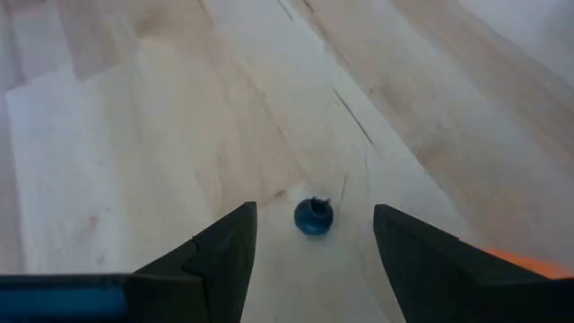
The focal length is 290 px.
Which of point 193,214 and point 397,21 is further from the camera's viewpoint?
point 397,21

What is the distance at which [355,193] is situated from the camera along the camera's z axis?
0.122m

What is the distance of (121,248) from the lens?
128 mm

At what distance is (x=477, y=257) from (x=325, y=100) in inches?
3.76

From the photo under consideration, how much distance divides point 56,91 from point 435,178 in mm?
212

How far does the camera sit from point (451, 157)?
12.2 cm

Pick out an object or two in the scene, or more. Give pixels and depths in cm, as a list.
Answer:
- small dark blue berry [314, 216]: 11.4 cm

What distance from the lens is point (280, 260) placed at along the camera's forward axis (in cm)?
11.6

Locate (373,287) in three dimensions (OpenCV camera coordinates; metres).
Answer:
(0.031, 0.046, 0.108)

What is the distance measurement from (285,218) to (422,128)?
7.3cm

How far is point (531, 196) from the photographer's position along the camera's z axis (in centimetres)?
11.2

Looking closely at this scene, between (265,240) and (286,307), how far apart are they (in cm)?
2.7

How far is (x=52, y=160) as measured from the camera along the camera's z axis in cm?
15.2

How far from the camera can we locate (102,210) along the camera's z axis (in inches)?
5.37

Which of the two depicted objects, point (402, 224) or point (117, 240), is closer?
point (402, 224)

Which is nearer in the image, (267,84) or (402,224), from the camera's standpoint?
(402,224)

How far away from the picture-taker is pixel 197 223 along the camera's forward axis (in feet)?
0.418

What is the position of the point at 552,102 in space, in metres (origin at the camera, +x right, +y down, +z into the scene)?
(0.114, -0.027, 0.125)
